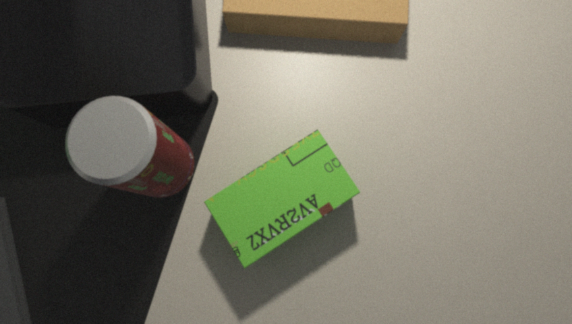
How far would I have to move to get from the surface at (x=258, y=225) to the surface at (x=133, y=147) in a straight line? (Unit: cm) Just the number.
12.3
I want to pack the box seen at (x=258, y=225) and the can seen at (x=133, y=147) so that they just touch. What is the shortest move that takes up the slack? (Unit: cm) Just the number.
3.4
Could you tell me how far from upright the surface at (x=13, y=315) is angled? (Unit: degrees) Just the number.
90
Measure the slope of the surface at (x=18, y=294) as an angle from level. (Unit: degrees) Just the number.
90
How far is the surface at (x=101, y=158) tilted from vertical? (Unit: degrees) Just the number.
90
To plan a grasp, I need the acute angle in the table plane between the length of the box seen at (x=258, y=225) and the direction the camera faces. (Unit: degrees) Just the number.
61
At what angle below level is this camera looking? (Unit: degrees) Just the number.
80
